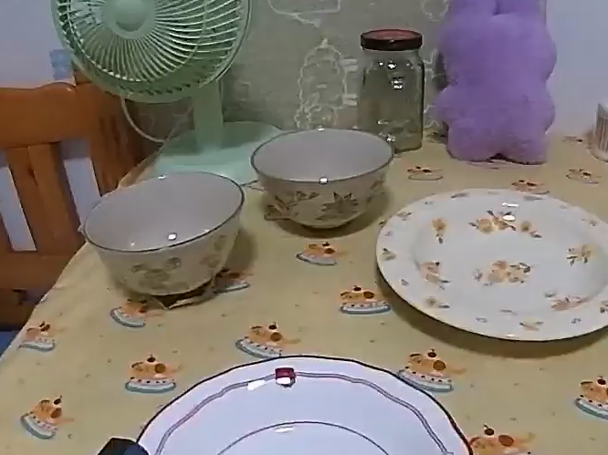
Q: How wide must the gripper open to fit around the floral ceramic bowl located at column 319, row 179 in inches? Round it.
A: ~4 inches
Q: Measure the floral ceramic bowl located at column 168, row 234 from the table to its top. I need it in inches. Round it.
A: ~3 inches
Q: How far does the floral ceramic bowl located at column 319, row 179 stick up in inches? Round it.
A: ~3 inches
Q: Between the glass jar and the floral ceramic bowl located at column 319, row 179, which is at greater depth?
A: the glass jar
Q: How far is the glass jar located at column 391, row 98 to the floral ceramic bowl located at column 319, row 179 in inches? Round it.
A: ~6 inches
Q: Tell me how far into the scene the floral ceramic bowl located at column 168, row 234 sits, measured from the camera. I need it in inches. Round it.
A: ~18 inches
